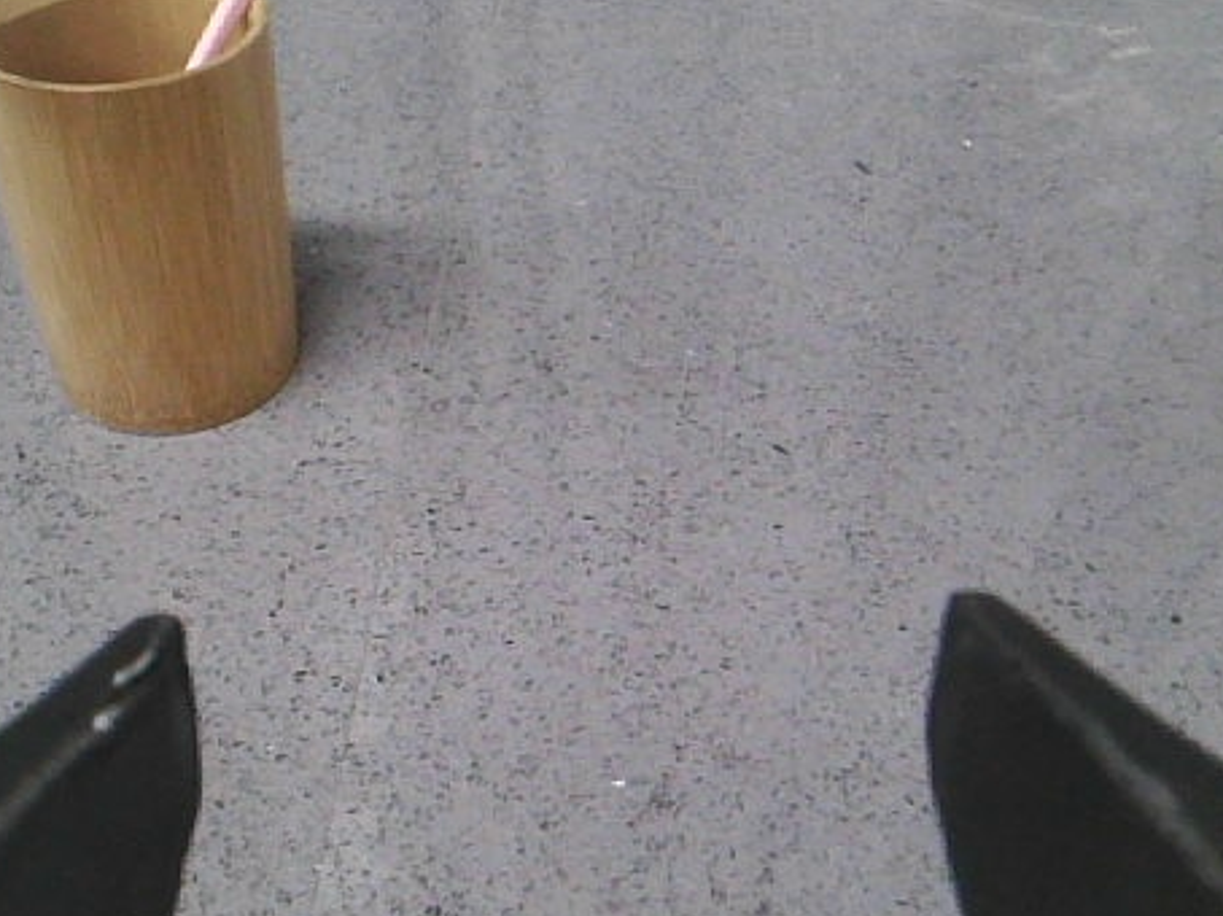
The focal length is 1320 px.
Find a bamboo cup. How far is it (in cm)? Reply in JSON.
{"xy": [133, 162], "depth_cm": 34.8}
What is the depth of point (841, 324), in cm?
48.1
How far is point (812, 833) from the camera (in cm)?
33.4
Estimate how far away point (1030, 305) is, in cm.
49.5
